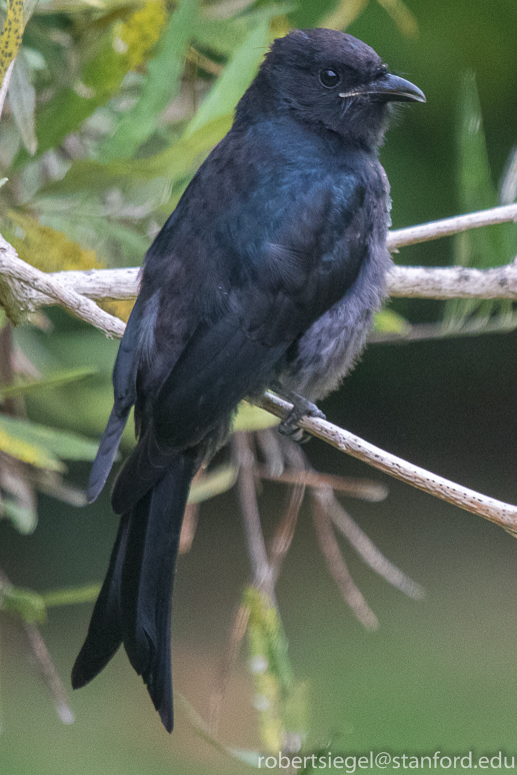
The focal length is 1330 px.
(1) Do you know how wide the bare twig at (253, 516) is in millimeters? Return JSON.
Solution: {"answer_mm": 5}
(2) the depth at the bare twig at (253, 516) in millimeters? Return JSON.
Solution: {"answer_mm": 486}
